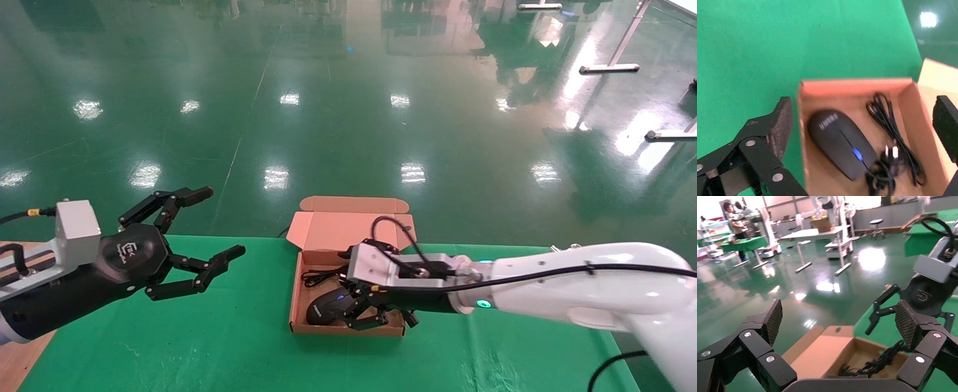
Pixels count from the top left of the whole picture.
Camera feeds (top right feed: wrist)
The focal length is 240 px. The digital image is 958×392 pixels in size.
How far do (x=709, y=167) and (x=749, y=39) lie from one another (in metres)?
0.324

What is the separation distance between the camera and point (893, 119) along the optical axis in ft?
1.235

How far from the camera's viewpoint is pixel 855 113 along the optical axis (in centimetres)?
37.4

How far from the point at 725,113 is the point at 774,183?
272 mm

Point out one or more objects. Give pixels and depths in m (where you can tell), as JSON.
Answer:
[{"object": "bundled power cord", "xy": [892, 150]}, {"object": "smooth oval mouse", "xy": [841, 143], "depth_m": 0.319}]

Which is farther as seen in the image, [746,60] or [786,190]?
[746,60]

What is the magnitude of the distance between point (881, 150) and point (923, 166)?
2.54 inches

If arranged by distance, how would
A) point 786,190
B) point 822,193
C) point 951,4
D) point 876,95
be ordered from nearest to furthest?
point 786,190 → point 822,193 → point 876,95 → point 951,4

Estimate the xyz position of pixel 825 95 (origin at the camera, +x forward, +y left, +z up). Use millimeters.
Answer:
(367, 2, 4)

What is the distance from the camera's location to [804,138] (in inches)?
13.38

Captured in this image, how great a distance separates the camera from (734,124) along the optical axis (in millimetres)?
328

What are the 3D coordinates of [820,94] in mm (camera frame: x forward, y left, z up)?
(360, 9, 6)

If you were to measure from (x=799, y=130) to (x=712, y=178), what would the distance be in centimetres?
25.0

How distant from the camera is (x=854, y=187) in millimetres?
325

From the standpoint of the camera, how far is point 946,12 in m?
0.556

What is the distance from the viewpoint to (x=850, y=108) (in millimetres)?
375

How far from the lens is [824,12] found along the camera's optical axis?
0.453m

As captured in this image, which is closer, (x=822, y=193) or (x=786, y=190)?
(x=786, y=190)
